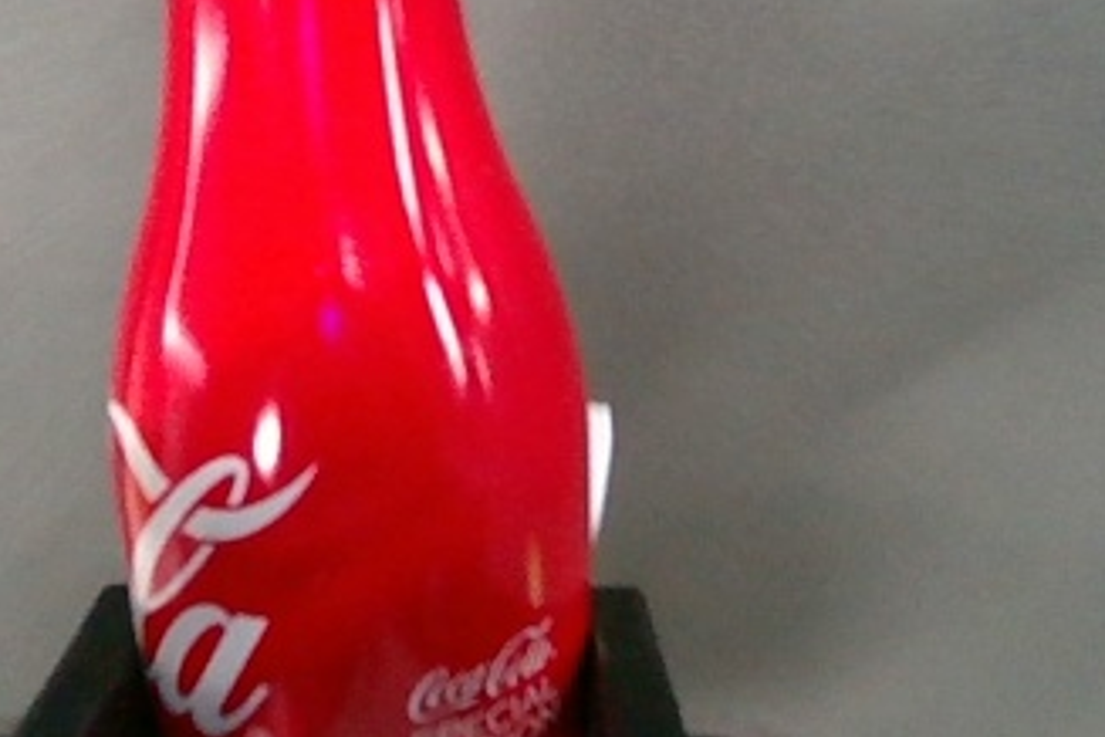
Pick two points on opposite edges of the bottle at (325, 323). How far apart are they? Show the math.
Actual span ≈ 4.4 cm
Endpoints: (120, 331), (565, 314)
Apparent span = √((565 − 120)² + (331 − 314)²) = 445 px
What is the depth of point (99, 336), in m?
0.22
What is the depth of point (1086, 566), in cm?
22.5
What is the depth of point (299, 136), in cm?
11.6
